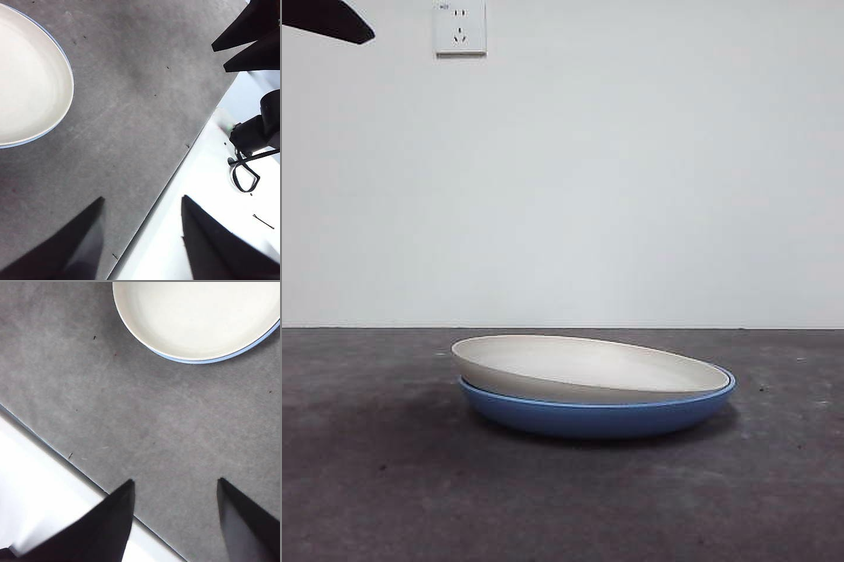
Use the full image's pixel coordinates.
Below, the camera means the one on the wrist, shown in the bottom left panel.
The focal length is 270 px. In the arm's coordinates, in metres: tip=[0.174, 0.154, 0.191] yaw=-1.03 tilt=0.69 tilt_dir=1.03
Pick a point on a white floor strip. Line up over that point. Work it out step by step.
White floor strip: at (25, 477)
Where the gripper would land: (234, 486)
Offset right in the image: about -0.273 m
Offset up in the image: about 0.009 m
Image right, in the arm's axes = (cos(yaw), sin(yaw)) = (cos(-1.03), sin(-1.03)) = (0.515, -0.857)
Image up, in the arm's axes = (-sin(yaw), cos(yaw)) = (0.857, 0.515)
Move = offset right * image right + offset up * image up = -0.273 * (0.515, -0.857) + 0.009 * (0.857, 0.515) = (-0.133, 0.239) m
Goal = tip + move = (0.174, 0.154) + (-0.133, 0.239) = (0.041, 0.393) m
Length of the move = sqrt((-0.133)^2 + 0.239^2) = 0.274 m
Lined up to begin with (within 0.02 m)? 0.274 >= 0.02, so no
